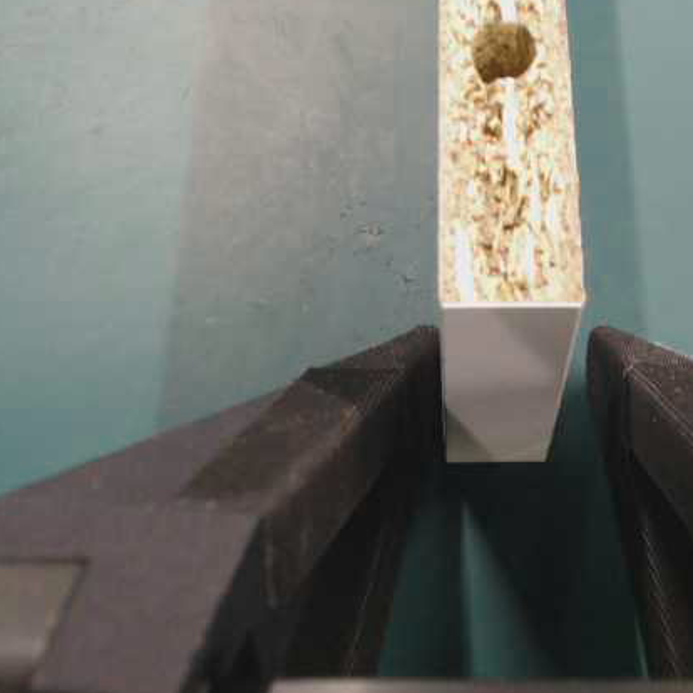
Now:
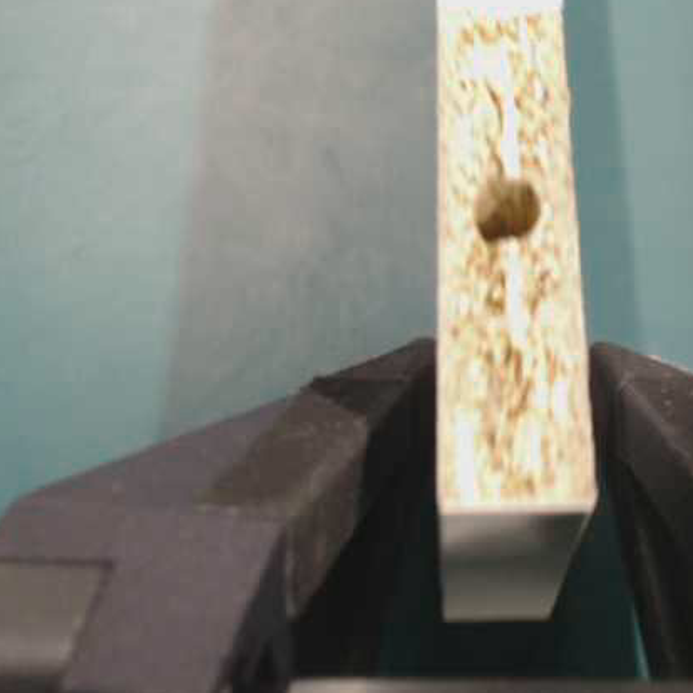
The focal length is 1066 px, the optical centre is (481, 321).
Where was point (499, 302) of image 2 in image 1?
[496, 130]
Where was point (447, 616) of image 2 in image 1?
[450, 458]
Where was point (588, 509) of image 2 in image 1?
[578, 310]
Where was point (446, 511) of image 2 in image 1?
[445, 308]
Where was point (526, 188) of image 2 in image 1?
[522, 31]
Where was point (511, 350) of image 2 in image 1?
[507, 172]
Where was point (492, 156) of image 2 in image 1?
[490, 3]
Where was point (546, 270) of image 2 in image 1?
[540, 103]
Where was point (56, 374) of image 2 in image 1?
[80, 243]
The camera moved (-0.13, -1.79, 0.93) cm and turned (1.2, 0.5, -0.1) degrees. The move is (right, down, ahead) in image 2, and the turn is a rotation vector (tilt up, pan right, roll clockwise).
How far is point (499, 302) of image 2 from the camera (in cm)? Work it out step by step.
Match in image 1: (496, 130)
Lens distortion: small
With the camera's turn undone = (496, 130) rotated by (-1.2, -0.5, 0.1) degrees = (487, 153)
Parallax in y = 153 - 302 = -149 px
Pixels from centre = 153 - 321 = -168 px
Depth = (focal length * move down - pixels from centre * move ahead) / parallax = (1066 * (-1.79) - (-168) * 0.93) / (-149) = (-1908.14 - (-156.24)) / (-149) = -1751.9 / (-149) = 11.8 cm
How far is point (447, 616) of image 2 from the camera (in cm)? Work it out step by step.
Match in image 1: (450, 458)
Lens distortion: small
With the camera's turn undone = (450, 458) rotated by (-1.2, -0.5, 0.1) degrees = (440, 481)
Parallax in y = 481 - 616 = -135 px
Pixels from centre = 481 - 321 = 160 px
Depth = (focal length * move down - pixels from centre * move ahead) / parallax = (1066 * (-1.79) - 160 * 0.93) / (-135) = (-1908.14 - 148.8) / (-135) = -2056.94 / (-135) = 15.2 cm
